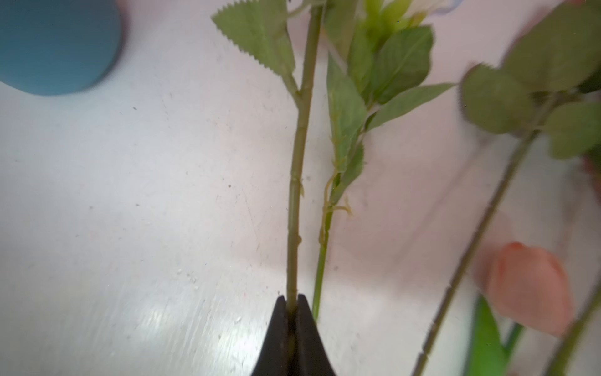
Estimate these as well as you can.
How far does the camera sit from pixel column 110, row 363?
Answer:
About 15 cm
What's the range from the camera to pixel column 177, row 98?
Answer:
About 17 cm
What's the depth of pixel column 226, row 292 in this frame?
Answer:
About 15 cm
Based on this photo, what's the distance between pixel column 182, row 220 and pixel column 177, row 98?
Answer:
About 9 cm
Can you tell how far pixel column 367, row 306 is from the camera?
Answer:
About 15 cm
